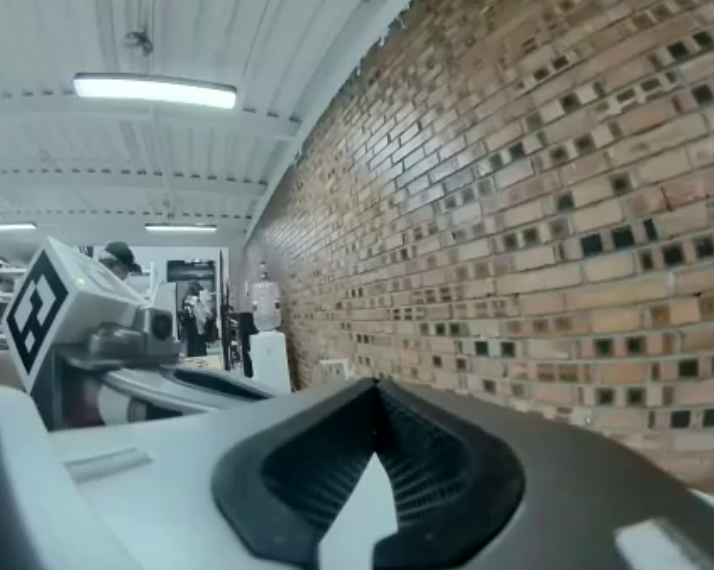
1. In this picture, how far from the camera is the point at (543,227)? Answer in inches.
21.0 in
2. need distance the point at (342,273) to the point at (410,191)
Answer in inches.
26.0 in
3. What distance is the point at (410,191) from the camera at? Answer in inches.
37.0 in
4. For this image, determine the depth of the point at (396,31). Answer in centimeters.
89.8 cm
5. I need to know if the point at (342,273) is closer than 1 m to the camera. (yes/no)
no
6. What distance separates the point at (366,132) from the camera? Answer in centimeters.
117.5 cm
